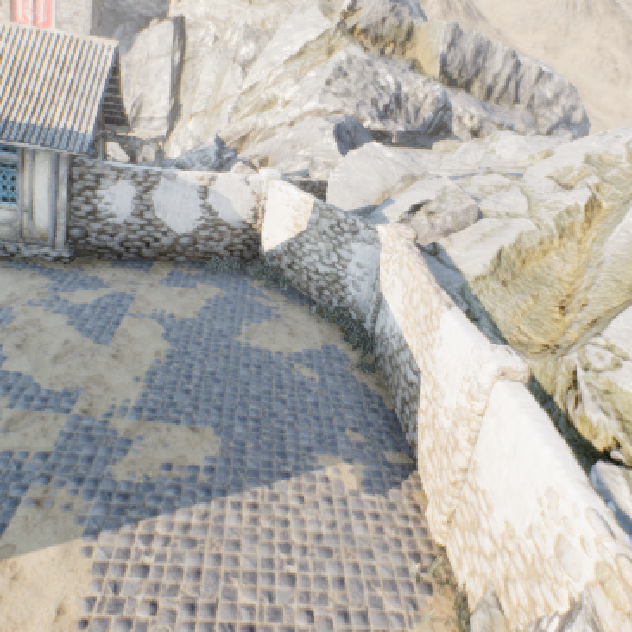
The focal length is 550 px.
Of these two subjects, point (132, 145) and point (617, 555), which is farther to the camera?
point (132, 145)

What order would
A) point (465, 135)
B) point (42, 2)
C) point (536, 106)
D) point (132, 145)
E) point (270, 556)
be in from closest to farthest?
point (270, 556) < point (132, 145) < point (465, 135) < point (536, 106) < point (42, 2)

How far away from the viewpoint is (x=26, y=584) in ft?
24.9

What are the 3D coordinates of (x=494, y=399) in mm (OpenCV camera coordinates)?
(2516, 1116, 8051)

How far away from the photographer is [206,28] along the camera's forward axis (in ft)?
139

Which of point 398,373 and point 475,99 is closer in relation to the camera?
point 398,373

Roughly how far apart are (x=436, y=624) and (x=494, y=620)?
101 cm

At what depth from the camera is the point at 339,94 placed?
2608 centimetres

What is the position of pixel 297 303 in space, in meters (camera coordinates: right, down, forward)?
(-0.54, -0.48, 16.67)

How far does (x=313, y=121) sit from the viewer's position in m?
24.0

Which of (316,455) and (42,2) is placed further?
(42,2)

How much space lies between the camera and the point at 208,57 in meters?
39.1

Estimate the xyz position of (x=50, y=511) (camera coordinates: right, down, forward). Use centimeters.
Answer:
(-386, 277, 860)

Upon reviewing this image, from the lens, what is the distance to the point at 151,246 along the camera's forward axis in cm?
1747

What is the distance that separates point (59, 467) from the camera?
9.38m

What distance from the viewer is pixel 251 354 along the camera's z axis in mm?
13536

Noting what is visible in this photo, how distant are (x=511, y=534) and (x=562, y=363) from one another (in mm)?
4047

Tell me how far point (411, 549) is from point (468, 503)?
1.28 meters

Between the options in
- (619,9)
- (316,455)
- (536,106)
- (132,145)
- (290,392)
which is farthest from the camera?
(619,9)

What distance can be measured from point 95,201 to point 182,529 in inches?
430

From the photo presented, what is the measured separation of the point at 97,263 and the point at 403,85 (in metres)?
20.0

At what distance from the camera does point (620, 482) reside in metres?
7.65

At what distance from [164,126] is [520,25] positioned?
182 feet
